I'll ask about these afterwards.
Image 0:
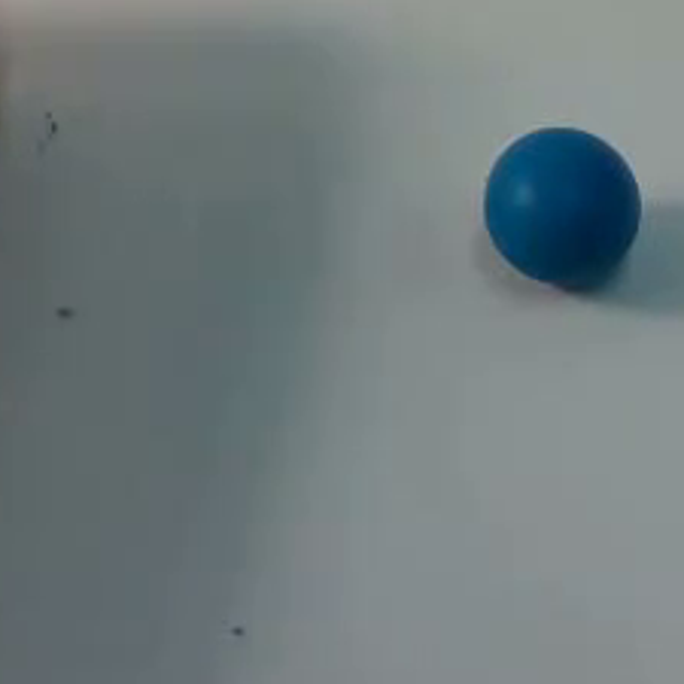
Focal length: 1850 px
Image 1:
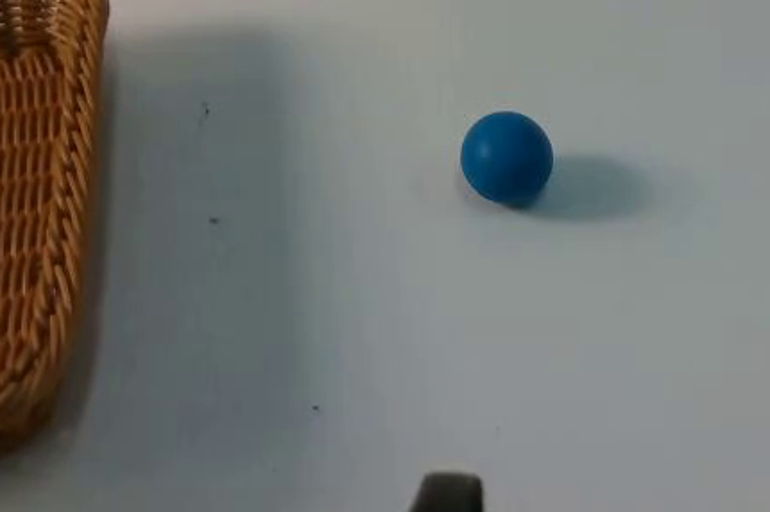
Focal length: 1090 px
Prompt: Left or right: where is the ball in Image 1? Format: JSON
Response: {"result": "right"}

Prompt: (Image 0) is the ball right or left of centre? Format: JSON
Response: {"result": "right"}

